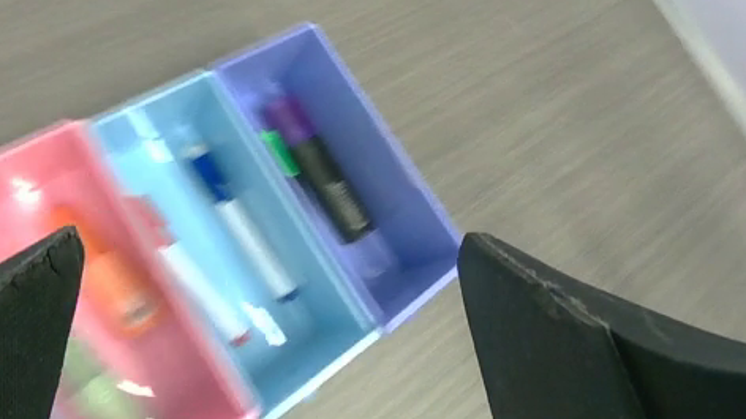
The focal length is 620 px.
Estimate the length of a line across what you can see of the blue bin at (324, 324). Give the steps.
True size ≈ 16.8 cm
Edges: (151, 93), (322, 381)
Size in the image = √((322 - 151)² + (381 - 93)²) = 335 px
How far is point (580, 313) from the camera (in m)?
0.094
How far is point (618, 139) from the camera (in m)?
0.515
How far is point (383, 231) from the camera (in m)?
0.406
